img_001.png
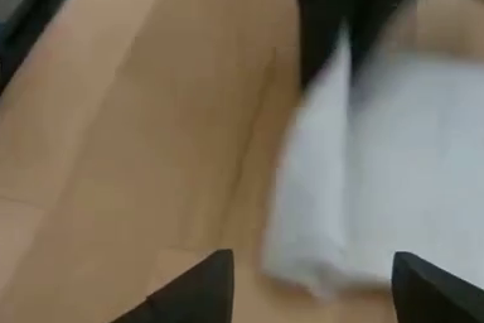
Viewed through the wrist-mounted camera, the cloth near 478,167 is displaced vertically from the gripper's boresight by 0.4 cm up.
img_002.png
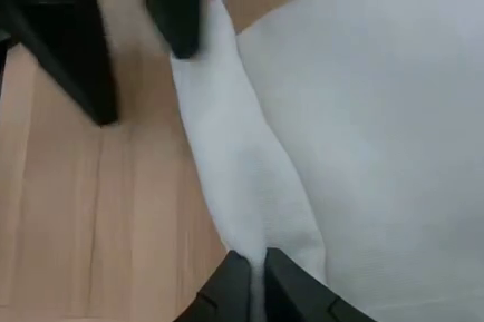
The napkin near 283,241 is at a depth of 11.0 cm.
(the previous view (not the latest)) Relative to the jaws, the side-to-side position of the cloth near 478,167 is 7.7 cm to the right.
